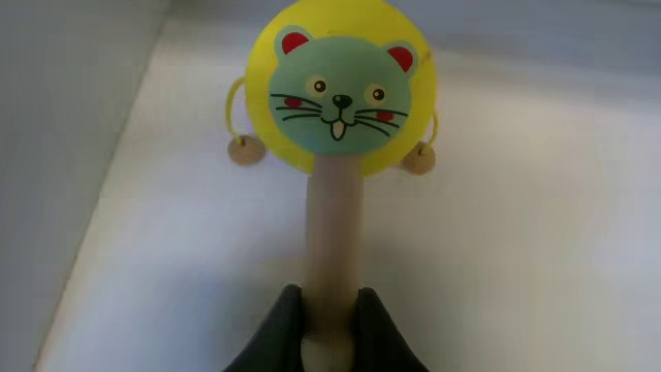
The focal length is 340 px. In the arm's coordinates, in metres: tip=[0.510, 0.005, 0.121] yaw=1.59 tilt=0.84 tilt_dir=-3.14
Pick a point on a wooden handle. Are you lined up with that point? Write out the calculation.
Wooden handle: pixel (333, 233)
Where the gripper would land, going straight down: (329, 292)
Offset right in the image: about -0.001 m
Offset up in the image: about 0.015 m
Image right, in the arm's axes = (cos(yaw), sin(yaw)) = (cos(1.59), sin(1.59)) = (-0.019, 1.000)
Image up, in the arm's axes = (-sin(yaw), cos(yaw)) = (-1.000, -0.019)
Move = offset right * image right + offset up * image up = -0.001 * (-0.019, 1.000) + 0.015 * (-1.000, -0.019) = (-0.015, -0.001) m
Target = tip + move = (0.510, 0.005) + (-0.015, -0.001) = (0.495, 0.004) m
Distance to move = sqrt((-0.015)^2 + (-0.001)^2) = 0.015 m
Lined up (within 0.02 m)? 0.015 < 0.02, so yes
